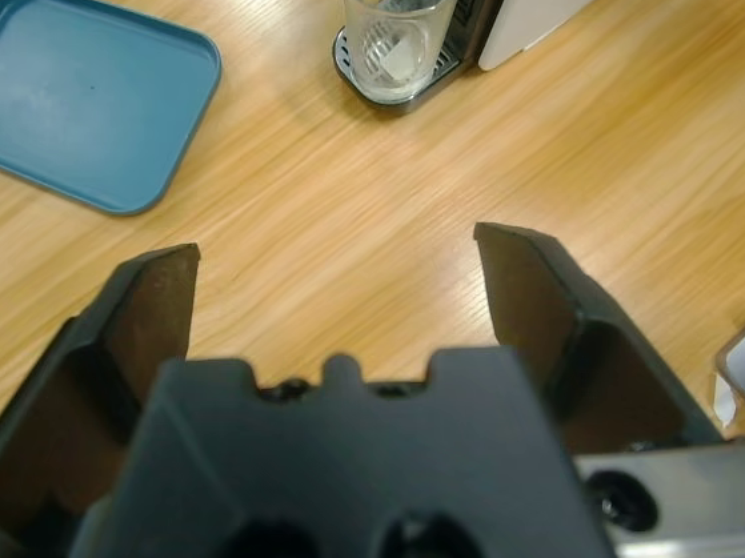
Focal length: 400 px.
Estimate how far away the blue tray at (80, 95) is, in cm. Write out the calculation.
Real span: about 17.2 cm
Edges: (36, 183), (109, 5)
Span in pixels = sqrt((109 - 36)^2 + (183 - 5)^2) = 192 px
Distance from the camera = focal length * real span / span in pixels = 400 * 17.2 / 192 = 35.8 cm
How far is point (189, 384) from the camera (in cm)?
5.6
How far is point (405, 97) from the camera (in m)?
0.305
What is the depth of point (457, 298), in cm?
29.6
